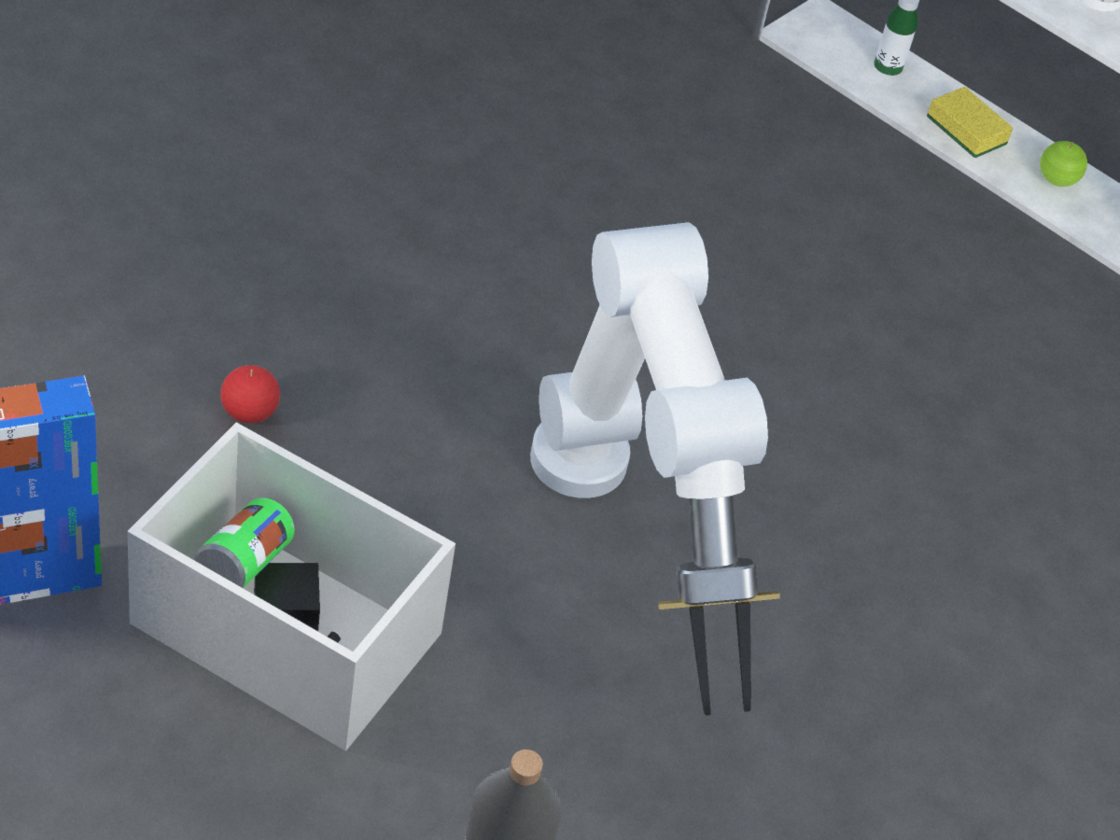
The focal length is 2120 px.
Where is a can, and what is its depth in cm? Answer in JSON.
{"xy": [248, 541], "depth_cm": 238.4}
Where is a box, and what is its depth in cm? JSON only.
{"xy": [291, 590], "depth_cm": 243.5}
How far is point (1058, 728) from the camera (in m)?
2.52
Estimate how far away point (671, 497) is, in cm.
268.1
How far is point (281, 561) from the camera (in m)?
2.52
